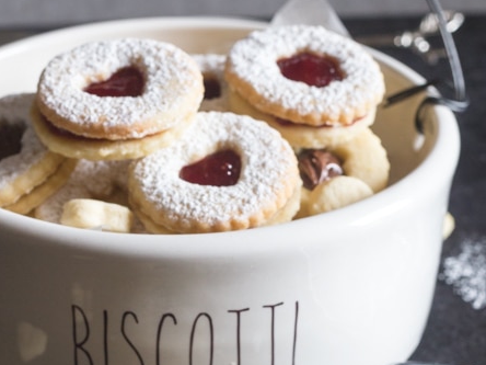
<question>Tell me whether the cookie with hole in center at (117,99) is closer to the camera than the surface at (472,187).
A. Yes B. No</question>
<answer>A</answer>
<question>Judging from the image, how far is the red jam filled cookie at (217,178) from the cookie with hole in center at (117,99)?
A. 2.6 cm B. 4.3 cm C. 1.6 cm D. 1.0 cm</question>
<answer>B</answer>
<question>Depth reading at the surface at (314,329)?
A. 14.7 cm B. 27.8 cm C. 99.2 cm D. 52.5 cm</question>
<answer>D</answer>
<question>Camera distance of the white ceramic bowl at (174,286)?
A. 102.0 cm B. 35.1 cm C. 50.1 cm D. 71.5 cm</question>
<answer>C</answer>
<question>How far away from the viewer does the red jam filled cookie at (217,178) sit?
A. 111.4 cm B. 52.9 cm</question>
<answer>B</answer>
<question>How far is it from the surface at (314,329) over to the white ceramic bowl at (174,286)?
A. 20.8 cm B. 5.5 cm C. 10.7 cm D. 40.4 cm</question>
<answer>B</answer>
